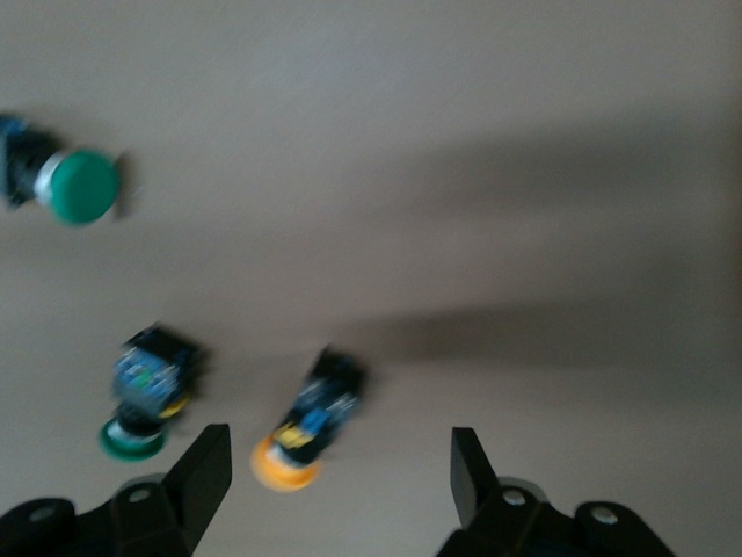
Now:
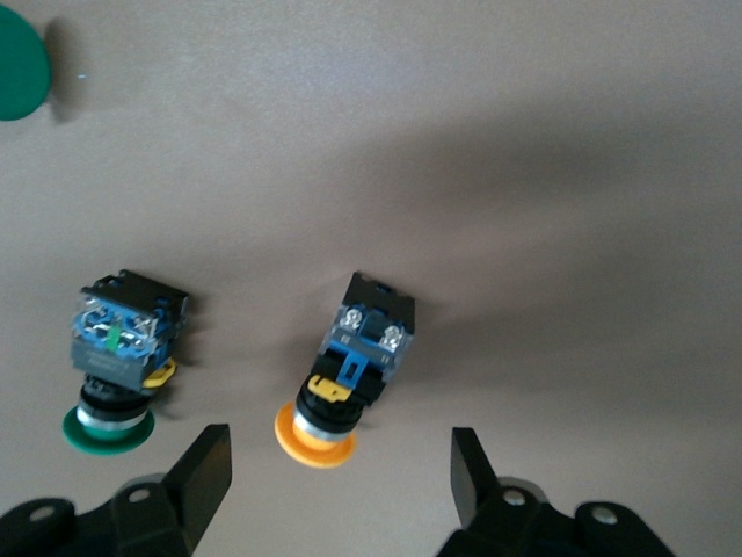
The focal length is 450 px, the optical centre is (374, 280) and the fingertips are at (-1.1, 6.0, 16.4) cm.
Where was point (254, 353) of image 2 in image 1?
[248, 393]
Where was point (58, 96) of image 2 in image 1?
[120, 203]
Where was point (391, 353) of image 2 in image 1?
[346, 411]
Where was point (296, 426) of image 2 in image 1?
[267, 460]
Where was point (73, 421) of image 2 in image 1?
[105, 435]
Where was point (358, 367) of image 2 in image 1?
[318, 422]
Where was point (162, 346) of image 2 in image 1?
[180, 385]
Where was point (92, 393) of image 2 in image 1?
[122, 416]
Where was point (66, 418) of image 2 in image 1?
[100, 432]
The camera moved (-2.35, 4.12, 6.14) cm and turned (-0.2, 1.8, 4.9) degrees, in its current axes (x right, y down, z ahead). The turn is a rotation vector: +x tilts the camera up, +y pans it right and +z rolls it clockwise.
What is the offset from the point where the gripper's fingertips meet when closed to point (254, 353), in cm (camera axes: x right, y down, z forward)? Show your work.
In image 1: (248, 393)
Lens distortion: small
Without the rotation = (248, 393) rotated by (0.2, -1.8, -4.9) degrees = (243, 403)
Disparity in y = 403 - 353 = 50 px
Pixels from centre = 403 - 280 = 123 px
Depth = (focal length * move down - pixels from centre * move ahead) / disparity = (450 * 4.12 - 123 * 6.14) / 50 = (1854 - 755.22) / 50 = 1098.78 / 50 = 22.0 cm
Right of the camera = (x - centre x) * depth / focal length = (254 - 374) * 22.0 / 450 = -5.9 cm
Down from the camera = (y - centre y) * depth / focal length = (353 - 280) * 22.0 / 450 = 3.6 cm
From the fingertips = (right, down, depth) - fingertips = (-5.9, 3.6, 22.0) - (-1.1, 6.0, 16.4) = (-4.8, -2.4, 5.6) cm
Would closing now pinch that exact spot? no
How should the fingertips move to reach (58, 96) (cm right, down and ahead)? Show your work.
In image 1: (120, 203)
Lens distortion: small
Without the rotation = (120, 203) rotated by (0.2, -1.8, -4.9) degrees = (95, 223)
Disparity in y = 223 - 96 = 127 px
Pixels from centre = 223 - 280 = -57 px
Depth = (focal length * move down - pixels from centre * move ahead) / disparity = (450 * 4.12 - (-57) * 6.14) / 127 = (1854 - (-349.98)) / 127 = 2203.98 / 127 = 17.4 cm
Right of the camera ≈ -12.4 cm
Down from the camera ≈ -7.1 cm
From the fingertips = (right, down, depth) - fingertips = (-12.4, -7.1, 17.4) - (-1.1, 6.0, 16.4) = (-11.3, -13.1, 1.0) cm
Would closing now pinch that exact spot? no
